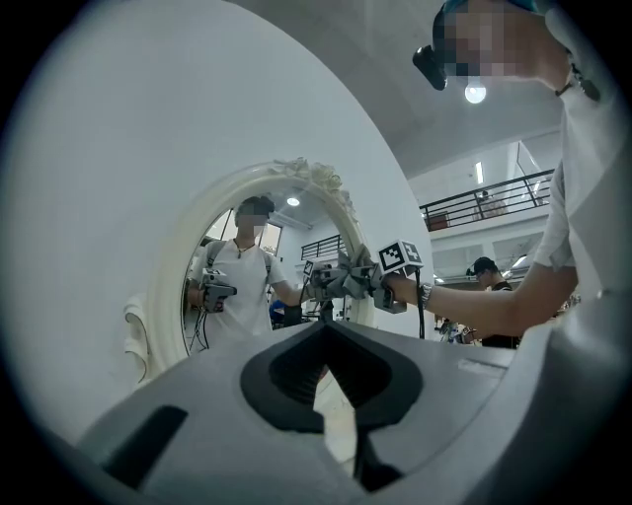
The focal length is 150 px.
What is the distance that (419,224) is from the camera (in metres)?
1.212

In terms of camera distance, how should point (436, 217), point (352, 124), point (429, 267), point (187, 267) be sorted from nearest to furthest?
point (187, 267), point (352, 124), point (429, 267), point (436, 217)

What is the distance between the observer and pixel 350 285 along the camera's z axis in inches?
16.46

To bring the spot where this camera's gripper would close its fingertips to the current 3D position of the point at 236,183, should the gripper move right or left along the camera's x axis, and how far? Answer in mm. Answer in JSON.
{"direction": "left", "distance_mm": 167}

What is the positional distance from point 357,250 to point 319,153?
339 millimetres

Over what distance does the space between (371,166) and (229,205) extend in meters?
0.732

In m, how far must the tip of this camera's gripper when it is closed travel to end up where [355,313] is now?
0.384

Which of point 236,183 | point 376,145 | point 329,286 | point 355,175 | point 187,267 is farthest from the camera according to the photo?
point 376,145

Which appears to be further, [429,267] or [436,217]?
[436,217]

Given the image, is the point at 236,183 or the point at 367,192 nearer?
the point at 236,183

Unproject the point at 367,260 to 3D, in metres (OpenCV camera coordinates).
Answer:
(0.144, 0.032, 0.447)

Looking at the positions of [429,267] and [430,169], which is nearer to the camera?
[429,267]

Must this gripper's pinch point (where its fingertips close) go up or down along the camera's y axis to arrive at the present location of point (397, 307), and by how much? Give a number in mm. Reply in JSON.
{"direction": "down", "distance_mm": 81}

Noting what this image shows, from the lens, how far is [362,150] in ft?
2.227

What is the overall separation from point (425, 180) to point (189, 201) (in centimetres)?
538.8

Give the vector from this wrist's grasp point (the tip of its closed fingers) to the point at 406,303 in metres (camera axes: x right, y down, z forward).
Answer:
(0.201, 0.076, 0.215)

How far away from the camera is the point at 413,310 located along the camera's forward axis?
755mm

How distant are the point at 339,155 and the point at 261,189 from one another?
371mm

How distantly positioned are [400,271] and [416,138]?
483.2 cm

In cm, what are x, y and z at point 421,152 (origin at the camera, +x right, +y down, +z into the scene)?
(284.2, -280.0, 330.9)

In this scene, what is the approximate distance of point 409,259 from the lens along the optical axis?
287 mm

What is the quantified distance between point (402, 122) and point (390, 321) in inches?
187.10

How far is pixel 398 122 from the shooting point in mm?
2955

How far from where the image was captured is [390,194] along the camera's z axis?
802 mm

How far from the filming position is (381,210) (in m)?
0.662

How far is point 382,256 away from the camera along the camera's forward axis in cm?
33.2

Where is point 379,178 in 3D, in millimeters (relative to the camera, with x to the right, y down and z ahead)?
(325, -403, 747)
